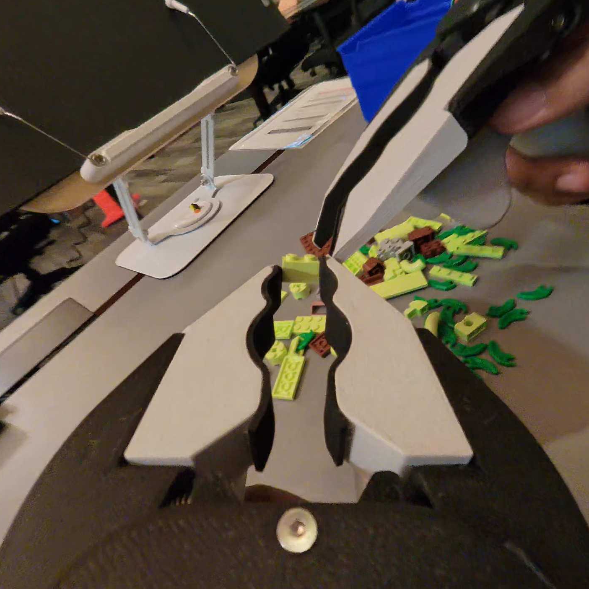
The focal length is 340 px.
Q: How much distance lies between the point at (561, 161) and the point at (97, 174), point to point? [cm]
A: It comes to 34.3 cm.
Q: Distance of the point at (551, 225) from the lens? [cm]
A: Somewhere near 24.2 cm.
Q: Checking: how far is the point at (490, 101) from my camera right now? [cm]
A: I'd estimate 11.3 cm.
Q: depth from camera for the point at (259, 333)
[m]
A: Depth: 0.099 m.
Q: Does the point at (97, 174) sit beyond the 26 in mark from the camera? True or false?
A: False
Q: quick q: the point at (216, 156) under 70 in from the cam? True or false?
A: False
